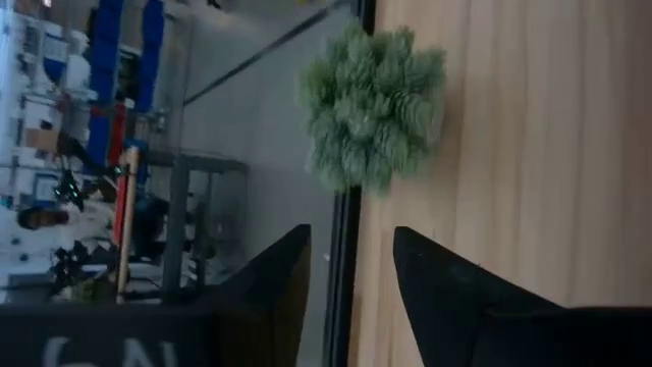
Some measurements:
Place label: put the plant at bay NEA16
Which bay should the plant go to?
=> The plant should go to bay NEA16.
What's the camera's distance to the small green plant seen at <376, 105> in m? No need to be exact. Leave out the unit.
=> 0.25
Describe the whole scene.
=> The view is turned sideways, with a light wood-look tabletop on the right and a bushy green plant near its dark edge. Two black gripper fingers reach in from the bottom. On the left is a grey floor and a blurry, cluttered workspace with a person, blue items and other equipment.
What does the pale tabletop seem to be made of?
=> Wood, or a wood-look surface
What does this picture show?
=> A green plant sits near the edge of a light tabletop, with dark gripper fingers in front and a blurry room behind.
